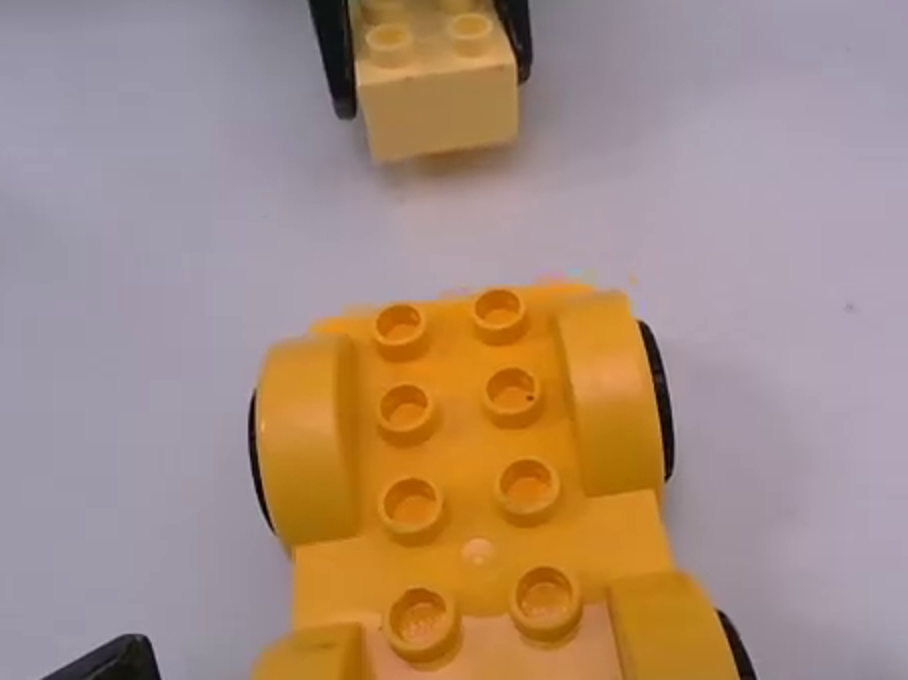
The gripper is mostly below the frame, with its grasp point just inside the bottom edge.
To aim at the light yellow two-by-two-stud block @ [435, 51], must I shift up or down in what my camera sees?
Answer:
up
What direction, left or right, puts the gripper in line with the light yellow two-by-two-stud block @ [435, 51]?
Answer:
left
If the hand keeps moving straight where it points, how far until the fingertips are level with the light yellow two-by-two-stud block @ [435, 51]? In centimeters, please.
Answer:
10.5 cm
